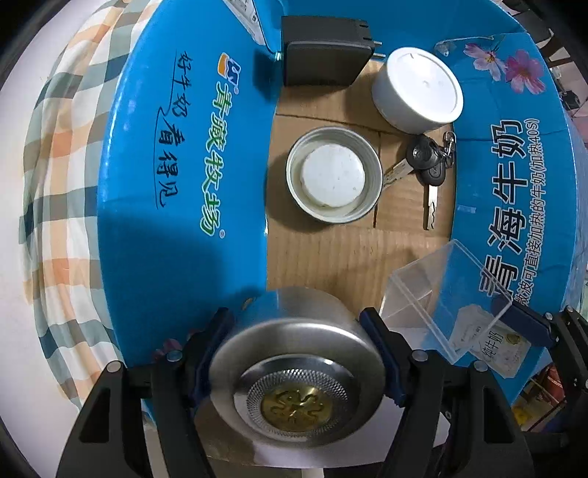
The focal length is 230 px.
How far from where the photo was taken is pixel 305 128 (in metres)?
0.15

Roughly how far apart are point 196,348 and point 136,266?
0.04m

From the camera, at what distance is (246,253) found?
144 millimetres

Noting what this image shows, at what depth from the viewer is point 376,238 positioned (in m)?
0.17

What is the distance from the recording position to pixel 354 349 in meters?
0.07

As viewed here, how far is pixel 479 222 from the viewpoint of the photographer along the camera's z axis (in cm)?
13.9

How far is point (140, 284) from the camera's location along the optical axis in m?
0.07

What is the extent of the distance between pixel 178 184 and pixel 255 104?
81 mm

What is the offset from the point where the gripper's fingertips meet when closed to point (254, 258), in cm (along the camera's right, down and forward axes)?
(-2.7, -2.9, 2.4)

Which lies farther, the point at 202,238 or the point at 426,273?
the point at 426,273

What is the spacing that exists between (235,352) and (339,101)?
17.8cm

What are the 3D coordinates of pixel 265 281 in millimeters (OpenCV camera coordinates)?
(-22, 24, 171)

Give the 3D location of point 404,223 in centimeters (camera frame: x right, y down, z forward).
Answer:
(8.8, -2.1, 16.5)

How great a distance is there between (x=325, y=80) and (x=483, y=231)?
0.564ft

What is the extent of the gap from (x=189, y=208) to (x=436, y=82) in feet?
0.60

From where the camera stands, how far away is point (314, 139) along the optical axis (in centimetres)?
13.5

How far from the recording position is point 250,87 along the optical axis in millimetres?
115

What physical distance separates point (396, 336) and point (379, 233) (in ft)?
0.32

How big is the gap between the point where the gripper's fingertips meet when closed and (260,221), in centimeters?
6.5

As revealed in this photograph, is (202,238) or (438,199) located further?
(438,199)

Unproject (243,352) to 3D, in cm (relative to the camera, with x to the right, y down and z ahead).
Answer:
(-1.8, 3.5, 7.0)

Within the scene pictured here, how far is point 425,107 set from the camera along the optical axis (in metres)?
0.11

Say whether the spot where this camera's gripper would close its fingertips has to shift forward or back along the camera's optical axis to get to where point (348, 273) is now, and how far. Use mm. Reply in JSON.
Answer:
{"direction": "forward", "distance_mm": 39}

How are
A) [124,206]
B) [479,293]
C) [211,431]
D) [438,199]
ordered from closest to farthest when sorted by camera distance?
[124,206] < [211,431] < [479,293] < [438,199]

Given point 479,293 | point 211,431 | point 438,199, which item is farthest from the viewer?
point 438,199

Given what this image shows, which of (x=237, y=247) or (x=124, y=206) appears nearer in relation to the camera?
(x=124, y=206)

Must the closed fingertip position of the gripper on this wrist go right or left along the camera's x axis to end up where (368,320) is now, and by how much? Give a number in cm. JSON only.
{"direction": "right", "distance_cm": 3.4}
